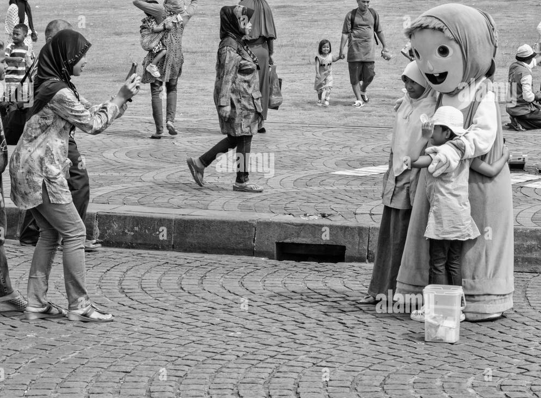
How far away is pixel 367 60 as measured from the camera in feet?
49.7

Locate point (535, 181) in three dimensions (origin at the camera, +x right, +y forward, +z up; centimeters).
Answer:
(238, 919, 16)

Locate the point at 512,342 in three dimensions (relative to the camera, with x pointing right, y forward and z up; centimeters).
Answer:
(125, 526, -74)

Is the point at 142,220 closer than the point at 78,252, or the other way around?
the point at 78,252

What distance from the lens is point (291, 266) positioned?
23.3ft

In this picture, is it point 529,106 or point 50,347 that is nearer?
point 50,347

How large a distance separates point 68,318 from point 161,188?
3.23m

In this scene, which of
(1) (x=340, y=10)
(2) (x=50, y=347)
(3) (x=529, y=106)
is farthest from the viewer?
(1) (x=340, y=10)

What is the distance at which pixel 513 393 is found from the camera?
4.45 metres

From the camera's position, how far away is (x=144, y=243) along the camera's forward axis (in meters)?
7.60

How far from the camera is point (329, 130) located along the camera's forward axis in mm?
12718

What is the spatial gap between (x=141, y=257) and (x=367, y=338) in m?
2.44

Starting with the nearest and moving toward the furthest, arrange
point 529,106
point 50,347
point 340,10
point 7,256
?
point 50,347, point 7,256, point 529,106, point 340,10

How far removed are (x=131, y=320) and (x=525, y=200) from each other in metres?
4.00

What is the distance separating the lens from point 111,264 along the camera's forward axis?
7046 millimetres

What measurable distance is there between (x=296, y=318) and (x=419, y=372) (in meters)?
1.09

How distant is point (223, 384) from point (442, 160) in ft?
5.69

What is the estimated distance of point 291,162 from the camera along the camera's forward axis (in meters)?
10.3

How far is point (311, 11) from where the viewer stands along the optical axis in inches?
1240

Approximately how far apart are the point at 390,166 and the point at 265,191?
2854 mm

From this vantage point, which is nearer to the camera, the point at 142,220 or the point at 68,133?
the point at 68,133

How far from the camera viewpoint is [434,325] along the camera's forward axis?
207 inches

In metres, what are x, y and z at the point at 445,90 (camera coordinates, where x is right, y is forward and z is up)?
(0.97, 5.61, 0.60)
